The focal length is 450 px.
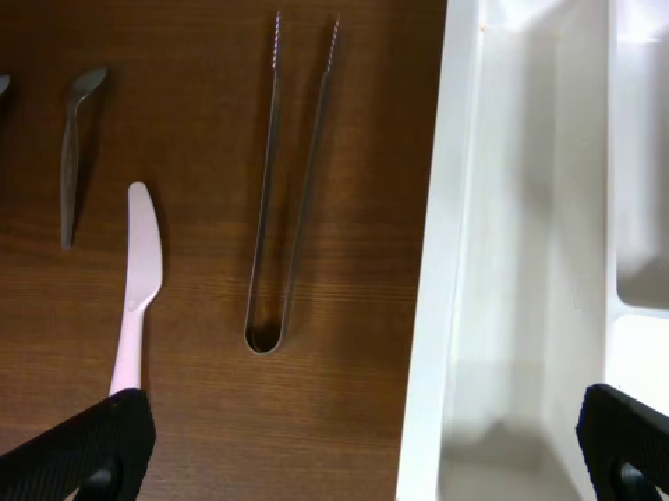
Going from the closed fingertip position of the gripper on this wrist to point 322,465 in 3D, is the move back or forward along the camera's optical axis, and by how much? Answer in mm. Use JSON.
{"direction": "forward", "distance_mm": 155}

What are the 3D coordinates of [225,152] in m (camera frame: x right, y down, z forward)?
(-0.071, -0.064, 0.301)

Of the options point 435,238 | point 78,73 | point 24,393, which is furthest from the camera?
point 78,73

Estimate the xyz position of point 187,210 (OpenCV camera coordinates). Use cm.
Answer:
(-9.2, -2.5, 29.4)

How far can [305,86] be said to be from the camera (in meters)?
0.307

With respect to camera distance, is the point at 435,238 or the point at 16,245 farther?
the point at 16,245

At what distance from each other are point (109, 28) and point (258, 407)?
28.4 centimetres

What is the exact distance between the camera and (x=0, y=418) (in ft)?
0.905

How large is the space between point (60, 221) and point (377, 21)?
249mm

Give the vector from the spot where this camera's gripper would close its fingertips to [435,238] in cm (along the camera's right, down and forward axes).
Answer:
(4.4, -4.0, 12.6)

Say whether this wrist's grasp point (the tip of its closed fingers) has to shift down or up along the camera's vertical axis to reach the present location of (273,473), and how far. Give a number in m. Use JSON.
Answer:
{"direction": "down", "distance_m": 0.090}

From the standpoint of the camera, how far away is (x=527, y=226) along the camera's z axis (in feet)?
0.879

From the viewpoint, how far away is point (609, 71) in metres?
0.247

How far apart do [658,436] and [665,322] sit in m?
0.173

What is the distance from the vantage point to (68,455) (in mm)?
73

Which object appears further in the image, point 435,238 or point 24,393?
point 24,393

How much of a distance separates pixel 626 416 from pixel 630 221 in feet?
0.759

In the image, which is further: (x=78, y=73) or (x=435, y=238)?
(x=78, y=73)

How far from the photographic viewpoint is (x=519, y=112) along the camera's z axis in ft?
0.938

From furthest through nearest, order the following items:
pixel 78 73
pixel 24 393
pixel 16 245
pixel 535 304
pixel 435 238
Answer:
pixel 78 73 → pixel 16 245 → pixel 24 393 → pixel 535 304 → pixel 435 238

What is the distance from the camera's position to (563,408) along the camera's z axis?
0.767ft

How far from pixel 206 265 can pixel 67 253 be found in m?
0.090

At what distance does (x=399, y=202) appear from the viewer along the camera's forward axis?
28.1 centimetres

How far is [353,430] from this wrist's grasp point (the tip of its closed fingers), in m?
0.172

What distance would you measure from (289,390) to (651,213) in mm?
243

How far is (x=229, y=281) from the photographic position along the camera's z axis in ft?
0.921

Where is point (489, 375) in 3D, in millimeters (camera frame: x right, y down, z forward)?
(88, 71, 250)
